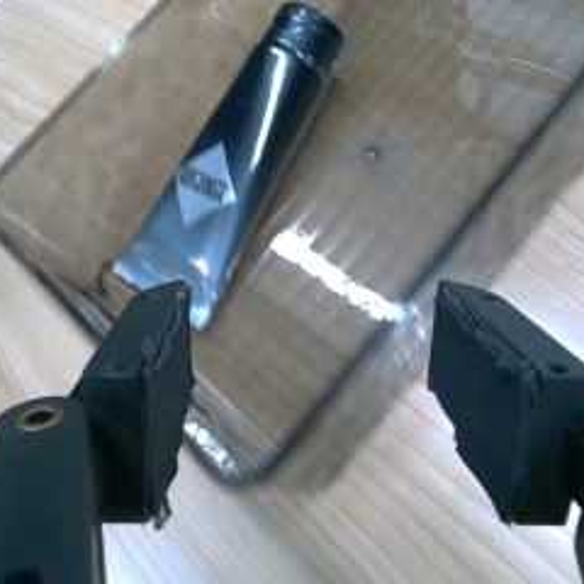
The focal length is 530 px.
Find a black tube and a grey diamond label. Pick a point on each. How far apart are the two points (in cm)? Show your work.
Black tube: pixel (186, 244), depth: about 23.2 cm
Grey diamond label: pixel (205, 188), depth: about 23.1 cm
Difference in the image plane: about 2.6 cm
Depth difference = 23.2 - 23.1 = 0.1 cm
Total distance = sqrt(difference in the image plane^2 + depth difference^2) = sqrt(2.6^2 + 0.1^2) = 2.6 cm
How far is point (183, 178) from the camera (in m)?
0.237
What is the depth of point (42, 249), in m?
0.222
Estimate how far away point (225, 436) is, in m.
0.213
